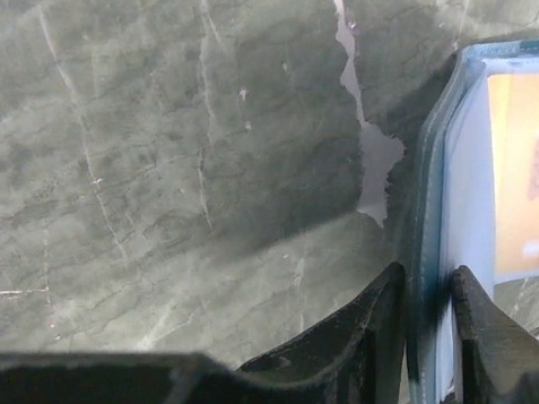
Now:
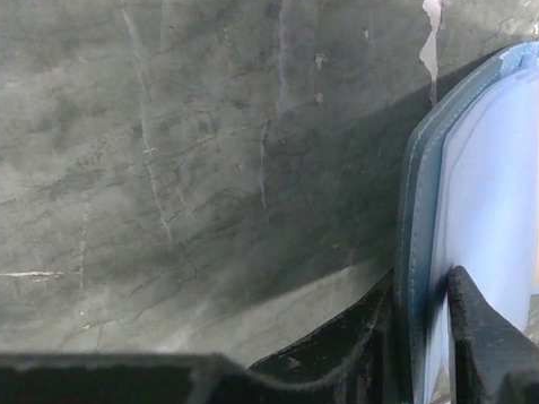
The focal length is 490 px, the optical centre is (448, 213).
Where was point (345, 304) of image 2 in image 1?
[302, 310]
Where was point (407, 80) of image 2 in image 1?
[331, 104]
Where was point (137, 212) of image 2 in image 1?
[92, 235]
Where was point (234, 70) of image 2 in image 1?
[164, 108]
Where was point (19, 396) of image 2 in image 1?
on the gripper
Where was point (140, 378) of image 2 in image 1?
on the gripper
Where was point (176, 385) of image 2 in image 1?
on the gripper
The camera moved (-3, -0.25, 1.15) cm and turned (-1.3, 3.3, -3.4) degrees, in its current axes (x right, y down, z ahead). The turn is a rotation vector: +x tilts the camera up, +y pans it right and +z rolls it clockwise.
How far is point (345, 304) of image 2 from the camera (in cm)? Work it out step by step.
Same point in image 1: (302, 310)
Lens distortion: small
Without the rotation = (302, 310) rotated by (1.3, -3.3, 3.4) degrees = (266, 290)
Disparity in x = 266 - 345 = -79 px
Pixels from centre = 266 - 448 = -182 px
Depth = (focal length * move right - pixels from centre * move ahead) / disparity = (490 * (-3) - (-182) * 1.15) / (-79) = (-1470 - (-209.3)) / (-79) = -1260.7 / (-79) = 16.0 cm
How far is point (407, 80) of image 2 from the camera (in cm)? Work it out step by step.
Same point in image 1: (331, 104)
Lens distortion: small
Without the rotation = (331, 104) rotated by (1.3, -3.3, 3.4) degrees = (307, 83)
Disparity in x = 307 - 407 = -100 px
Pixels from centre = 307 - 448 = -141 px
Depth = (focal length * move right - pixels from centre * move ahead) / disparity = (490 * (-3) - (-141) * 1.15) / (-100) = (-1470 - (-162.15)) / (-100) = -1307.85 / (-100) = 13.1 cm
